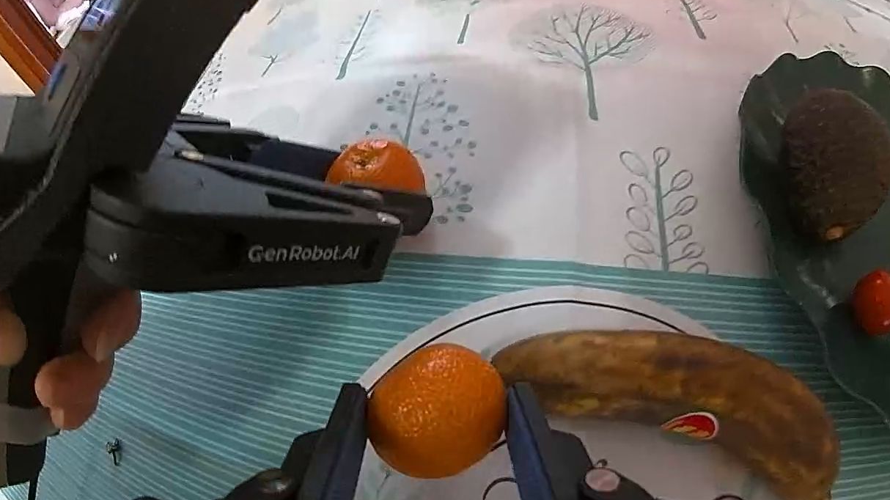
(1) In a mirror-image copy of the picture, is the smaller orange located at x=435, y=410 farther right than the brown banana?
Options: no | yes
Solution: yes
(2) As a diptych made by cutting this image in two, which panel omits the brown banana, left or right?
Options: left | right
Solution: left
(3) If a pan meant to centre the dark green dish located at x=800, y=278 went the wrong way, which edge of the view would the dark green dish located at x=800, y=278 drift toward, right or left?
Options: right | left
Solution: right
